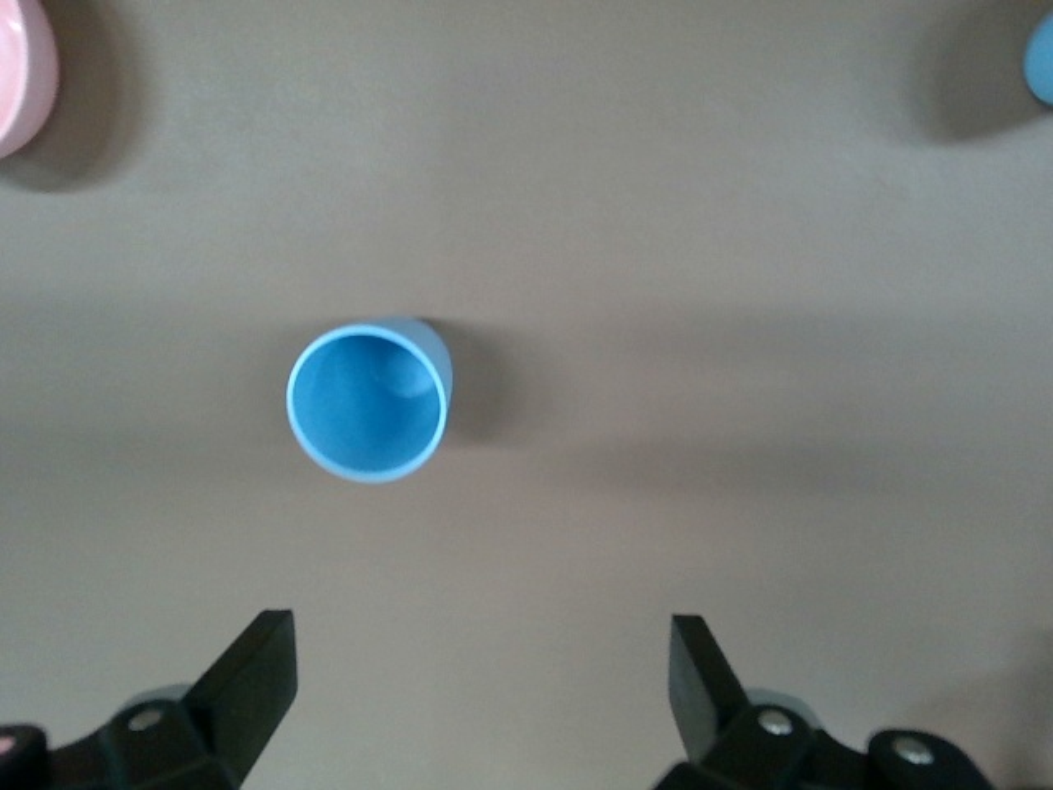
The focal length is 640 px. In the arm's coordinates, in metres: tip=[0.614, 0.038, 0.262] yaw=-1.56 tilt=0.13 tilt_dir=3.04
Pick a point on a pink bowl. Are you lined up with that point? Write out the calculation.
Pink bowl: pixel (27, 40)
Where the gripper would land: (515, 390)
Offset right in the image ≈ -0.246 m
Offset up in the image ≈ 0.197 m
Image right, in the arm's axes = (cos(yaw), sin(yaw)) = (cos(-1.56), sin(-1.56)) = (0.011, -1.000)
Image up, in the arm's axes = (-sin(yaw), cos(yaw)) = (1.000, 0.011)
Move = offset right × image right + offset up × image up = -0.246 × (0.011, -1.000) + 0.197 × (1.000, 0.011) = (0.194, 0.248) m
New position = tip + move = (0.614, 0.038) + (0.194, 0.248) = (0.808, 0.286) m
Distance to move = √(0.194² + 0.248²) = 0.315 m
Lined up (within 0.02 m)? 0.315 ≥ 0.02, so no
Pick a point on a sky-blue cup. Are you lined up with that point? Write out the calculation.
Sky-blue cup: pixel (371, 387)
Where the gripper would land: (515, 390)
Offset right in the image ≈ -0.092 m
Offset up in the image ≈ 0.006 m
Image right, in the arm's axes = (cos(yaw), sin(yaw)) = (cos(-1.56), sin(-1.56)) = (0.011, -1.000)
Image up, in the arm's axes = (-sin(yaw), cos(yaw)) = (1.000, 0.011)
Move = offset right × image right + offset up × image up = -0.092 × (0.011, -1.000) + 0.006 × (1.000, 0.011) = (0.005, 0.092) m
New position = tip + move = (0.614, 0.038) + (0.005, 0.092) = (0.619, 0.130) m
Distance to move = √(0.005² + 0.092²) = 0.092 m
Lined up (within 0.02 m)? 0.092 ≥ 0.02, so no
